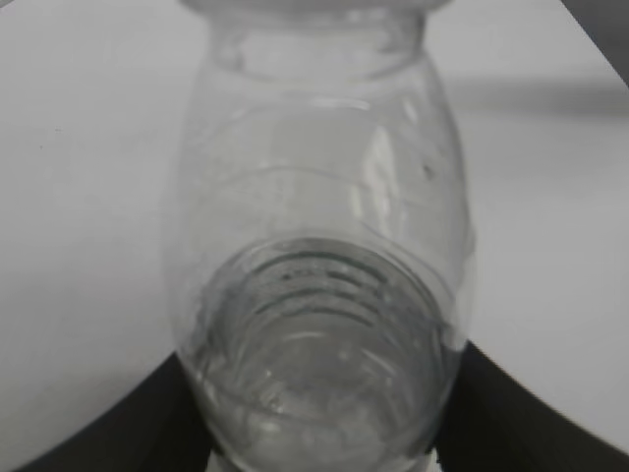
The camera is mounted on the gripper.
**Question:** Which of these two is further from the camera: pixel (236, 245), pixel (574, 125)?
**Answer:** Pixel (574, 125).

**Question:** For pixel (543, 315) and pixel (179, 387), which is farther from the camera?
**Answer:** That's pixel (543, 315).

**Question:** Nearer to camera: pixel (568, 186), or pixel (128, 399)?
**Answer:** Closer: pixel (128, 399)

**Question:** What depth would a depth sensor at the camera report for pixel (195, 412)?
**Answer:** Looks like 9.5 cm.

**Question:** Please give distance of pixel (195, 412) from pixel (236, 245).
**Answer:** About 15.1 cm.

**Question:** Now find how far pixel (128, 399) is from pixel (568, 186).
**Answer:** Roughly 25.3 cm in a straight line.

